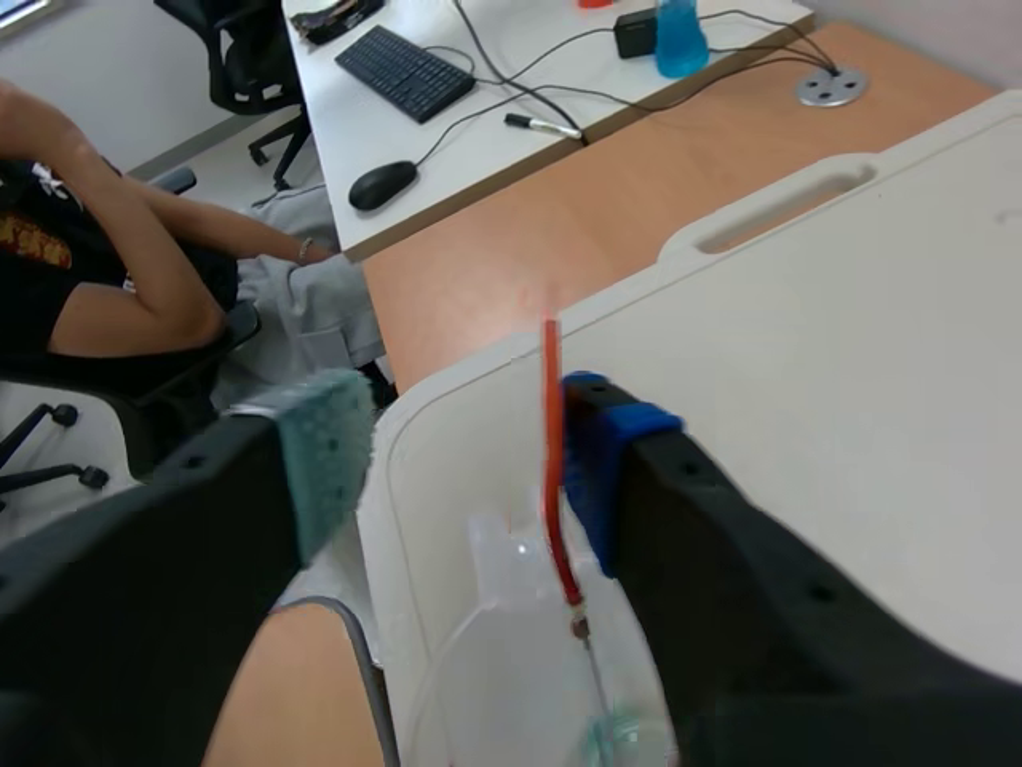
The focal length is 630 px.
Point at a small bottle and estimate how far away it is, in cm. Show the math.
Pixel: (682, 55)
Opposite edges: (657, 39), (705, 39)
Size in the image = 705 - 657 = 48 px
Real size ≈ 6.0 cm
Distance from the camera = focal length × real size / size in the image = 630 × 6.0 / 48 = 78.8 cm
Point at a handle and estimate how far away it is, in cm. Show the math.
Pixel: (818, 184)
Opposite edges: (662, 261), (877, 155)
Size in the image = √((877 - 662)² + (261 - 155)²) = 240 px
Real size ≈ 13.0 cm
Distance from the camera = focal length × real size / size in the image = 630 × 13.0 / 240 = 34.1 cm
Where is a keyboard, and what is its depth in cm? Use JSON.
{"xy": [412, 79], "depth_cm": 100.6}
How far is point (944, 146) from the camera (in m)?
0.323
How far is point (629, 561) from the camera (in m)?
0.085
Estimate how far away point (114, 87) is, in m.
2.483
